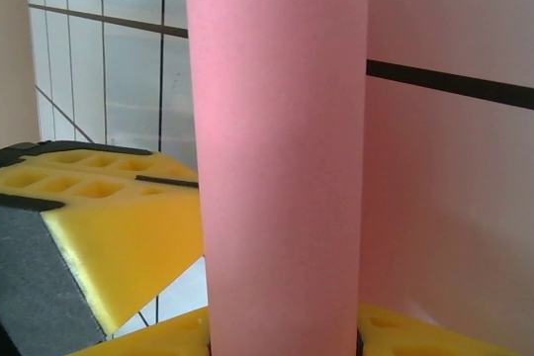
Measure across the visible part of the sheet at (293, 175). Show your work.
Real size ≈ 2.3 cm
Edges: (199, 175), (362, 175)
Size in pixels = 362 - 199 = 163 px
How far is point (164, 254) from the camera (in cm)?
10.2
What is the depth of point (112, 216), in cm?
9.4
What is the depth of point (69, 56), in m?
0.353
